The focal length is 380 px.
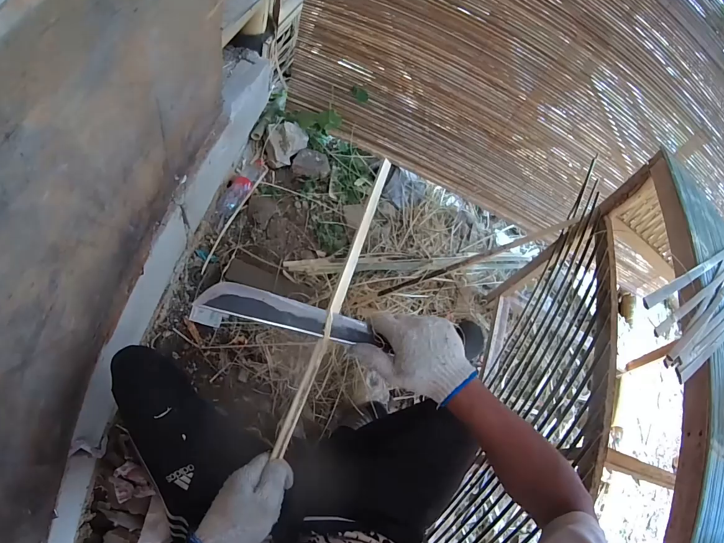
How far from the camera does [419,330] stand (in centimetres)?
45.1

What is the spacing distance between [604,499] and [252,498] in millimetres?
1542

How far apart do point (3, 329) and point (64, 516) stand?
0.495 m

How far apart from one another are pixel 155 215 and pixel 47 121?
1.406ft

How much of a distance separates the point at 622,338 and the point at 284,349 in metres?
1.427

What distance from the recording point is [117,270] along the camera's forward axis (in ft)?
1.984

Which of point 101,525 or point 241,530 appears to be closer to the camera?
point 241,530

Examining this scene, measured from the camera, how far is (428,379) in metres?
0.447

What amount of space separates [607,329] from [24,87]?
986mm

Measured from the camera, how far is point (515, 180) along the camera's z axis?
4.074ft

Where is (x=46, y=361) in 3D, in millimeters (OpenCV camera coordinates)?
(-459, 134, 408)

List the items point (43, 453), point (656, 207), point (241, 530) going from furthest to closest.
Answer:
point (656, 207)
point (43, 453)
point (241, 530)

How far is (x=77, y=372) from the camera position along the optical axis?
0.513m

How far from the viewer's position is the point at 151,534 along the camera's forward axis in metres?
0.622

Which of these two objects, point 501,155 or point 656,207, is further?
point 501,155

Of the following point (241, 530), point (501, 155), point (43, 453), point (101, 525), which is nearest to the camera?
point (241, 530)

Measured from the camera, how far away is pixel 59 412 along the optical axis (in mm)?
461

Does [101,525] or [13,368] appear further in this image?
[101,525]

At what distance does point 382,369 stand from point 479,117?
3.019 ft

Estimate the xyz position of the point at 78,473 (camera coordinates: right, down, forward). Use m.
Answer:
(-0.580, 0.431, 0.552)

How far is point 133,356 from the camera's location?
1.711 ft

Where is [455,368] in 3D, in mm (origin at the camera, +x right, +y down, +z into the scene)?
(115, 117, 448)

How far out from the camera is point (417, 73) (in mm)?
1009
